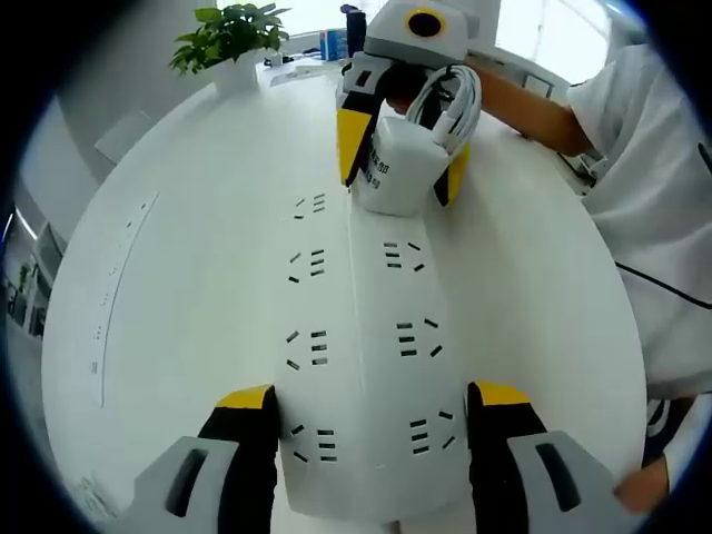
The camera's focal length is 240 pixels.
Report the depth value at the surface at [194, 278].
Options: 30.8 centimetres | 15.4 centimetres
15.4 centimetres
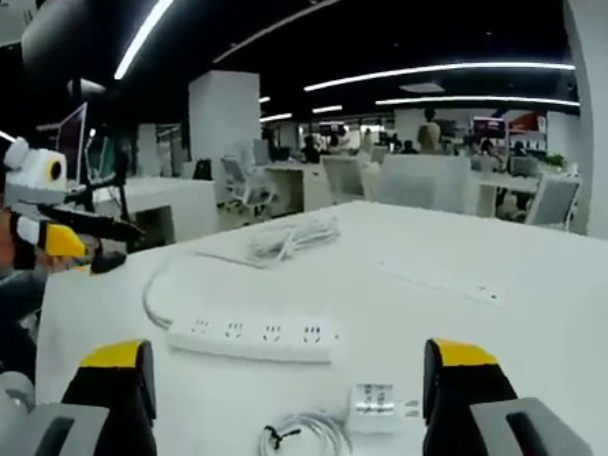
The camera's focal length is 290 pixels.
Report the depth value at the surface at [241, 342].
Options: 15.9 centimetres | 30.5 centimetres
30.5 centimetres
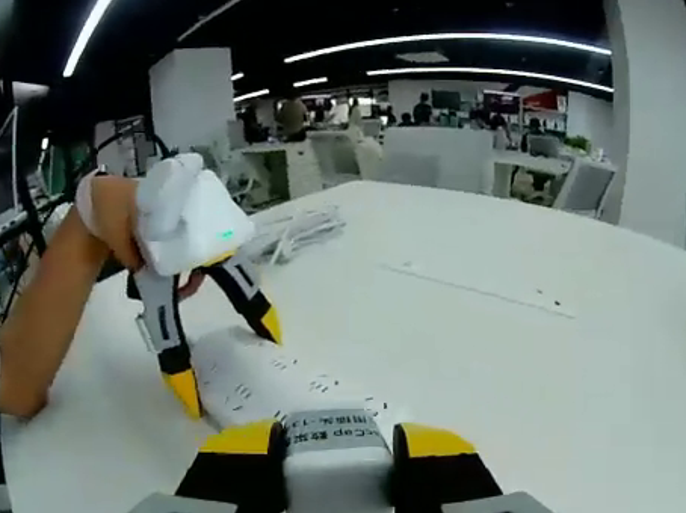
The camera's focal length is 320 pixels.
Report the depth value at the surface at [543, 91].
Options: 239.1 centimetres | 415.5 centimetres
415.5 centimetres
